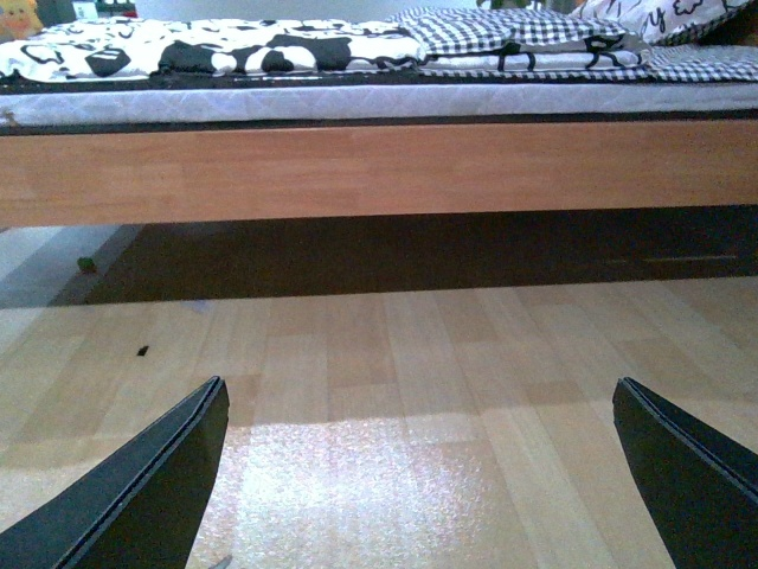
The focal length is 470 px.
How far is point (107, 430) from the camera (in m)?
0.802
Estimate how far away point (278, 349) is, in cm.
100.0
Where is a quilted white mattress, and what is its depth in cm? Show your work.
Pixel: (480, 100)
Edges: (378, 85), (379, 117)
Size in pixels = sqrt((379 - 378)^2 + (117 - 85)^2) = 32 px
Physical size: about 5.4 cm
Depth = focal length * physical size / size in pixels = 470 * 5.4 / 32 = 79.3 cm
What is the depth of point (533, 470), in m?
0.734
